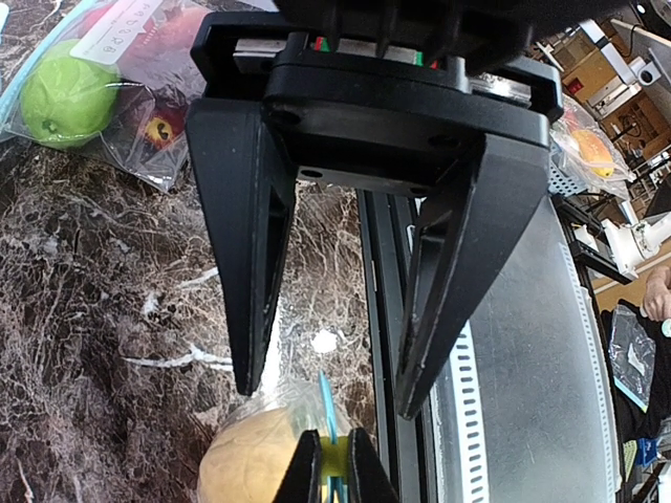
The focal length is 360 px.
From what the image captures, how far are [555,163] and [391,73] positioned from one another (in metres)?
0.66

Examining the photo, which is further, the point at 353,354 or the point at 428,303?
the point at 353,354

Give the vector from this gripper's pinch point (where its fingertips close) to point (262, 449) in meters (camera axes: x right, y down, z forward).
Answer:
(-0.028, 0.023, 0.033)

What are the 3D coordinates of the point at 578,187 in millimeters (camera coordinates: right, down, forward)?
(511, -134, 600)

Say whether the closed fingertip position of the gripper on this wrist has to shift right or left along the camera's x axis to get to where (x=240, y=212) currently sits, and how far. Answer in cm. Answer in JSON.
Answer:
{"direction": "left", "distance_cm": 2.2}

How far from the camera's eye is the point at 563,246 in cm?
57.5

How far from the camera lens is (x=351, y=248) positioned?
0.31 meters

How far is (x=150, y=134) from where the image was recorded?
0.677 ft

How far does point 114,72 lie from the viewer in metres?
0.18

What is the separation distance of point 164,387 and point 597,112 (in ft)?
18.43

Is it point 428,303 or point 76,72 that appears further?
point 76,72

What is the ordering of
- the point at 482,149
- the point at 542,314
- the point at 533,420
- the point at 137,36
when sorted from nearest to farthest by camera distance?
the point at 482,149, the point at 137,36, the point at 533,420, the point at 542,314

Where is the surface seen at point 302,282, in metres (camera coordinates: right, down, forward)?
(-0.018, 0.022, 0.274)

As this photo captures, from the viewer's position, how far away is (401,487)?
23.4 centimetres

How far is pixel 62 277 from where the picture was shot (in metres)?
0.19

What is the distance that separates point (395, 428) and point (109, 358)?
21.2cm

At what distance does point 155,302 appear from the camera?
0.698ft

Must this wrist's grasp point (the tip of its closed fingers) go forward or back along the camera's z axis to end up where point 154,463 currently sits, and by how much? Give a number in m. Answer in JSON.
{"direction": "forward", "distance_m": 0.076}

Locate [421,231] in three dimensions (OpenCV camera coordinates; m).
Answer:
(0.033, -0.008, 0.123)

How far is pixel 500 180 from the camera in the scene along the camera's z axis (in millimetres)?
75

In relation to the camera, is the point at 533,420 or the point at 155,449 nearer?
the point at 155,449

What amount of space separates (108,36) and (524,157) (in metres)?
0.27

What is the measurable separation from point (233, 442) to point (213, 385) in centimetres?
8.4

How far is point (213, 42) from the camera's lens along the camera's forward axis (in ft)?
0.27

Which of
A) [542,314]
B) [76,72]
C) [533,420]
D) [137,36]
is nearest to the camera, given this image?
[76,72]

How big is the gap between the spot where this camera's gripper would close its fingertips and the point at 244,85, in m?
0.11

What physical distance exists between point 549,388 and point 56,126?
56.2cm
